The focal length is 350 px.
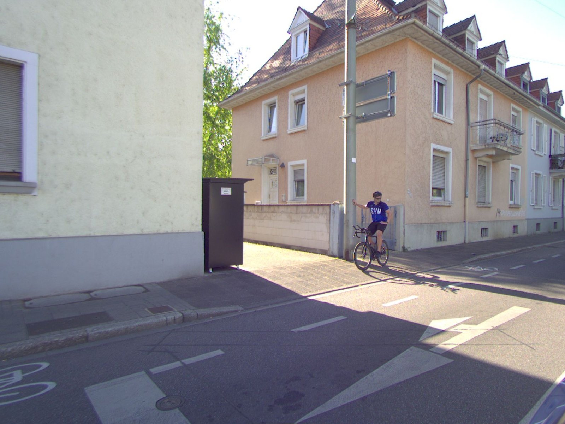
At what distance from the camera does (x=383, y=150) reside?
41.8 feet

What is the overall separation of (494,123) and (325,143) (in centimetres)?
868

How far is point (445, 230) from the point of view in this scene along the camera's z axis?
551 inches

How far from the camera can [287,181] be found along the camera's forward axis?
55.8 ft

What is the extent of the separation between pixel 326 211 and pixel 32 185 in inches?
276

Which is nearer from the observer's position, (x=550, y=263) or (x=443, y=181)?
(x=550, y=263)

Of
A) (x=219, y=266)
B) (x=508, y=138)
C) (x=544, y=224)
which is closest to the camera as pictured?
(x=219, y=266)

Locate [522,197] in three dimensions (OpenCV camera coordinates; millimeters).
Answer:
(13478, -795, 19392)

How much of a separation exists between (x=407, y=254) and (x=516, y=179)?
13.0m

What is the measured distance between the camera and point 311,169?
51.5 feet

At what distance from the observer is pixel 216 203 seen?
741 centimetres

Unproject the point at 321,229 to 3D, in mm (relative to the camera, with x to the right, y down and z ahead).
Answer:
(1165, 503, 10402)

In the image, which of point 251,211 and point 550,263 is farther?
point 251,211

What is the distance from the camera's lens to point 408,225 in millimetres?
12053

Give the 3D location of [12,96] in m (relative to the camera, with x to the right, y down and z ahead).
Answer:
(-4.13, -1.70, 5.44)

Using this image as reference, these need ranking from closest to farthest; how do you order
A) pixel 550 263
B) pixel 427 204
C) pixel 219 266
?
1. pixel 219 266
2. pixel 550 263
3. pixel 427 204

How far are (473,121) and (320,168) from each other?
23.0 ft

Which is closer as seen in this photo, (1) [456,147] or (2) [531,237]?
(1) [456,147]

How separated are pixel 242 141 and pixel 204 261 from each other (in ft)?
44.5

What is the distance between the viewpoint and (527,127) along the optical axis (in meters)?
19.7

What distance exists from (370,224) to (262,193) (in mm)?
10169

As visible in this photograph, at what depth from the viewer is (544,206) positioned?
21.8 meters

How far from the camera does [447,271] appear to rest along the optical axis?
8.60 metres
